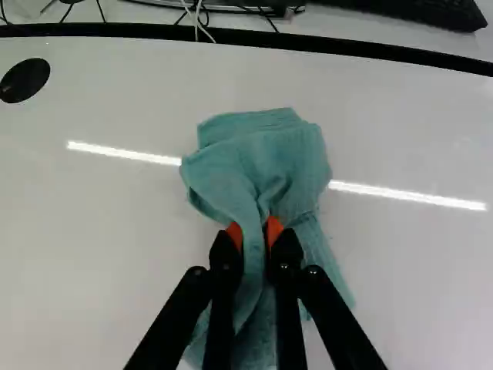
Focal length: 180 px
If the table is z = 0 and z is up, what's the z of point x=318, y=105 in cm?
Its height is 0.0 centimetres.

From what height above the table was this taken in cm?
It's 21.5 centimetres up.

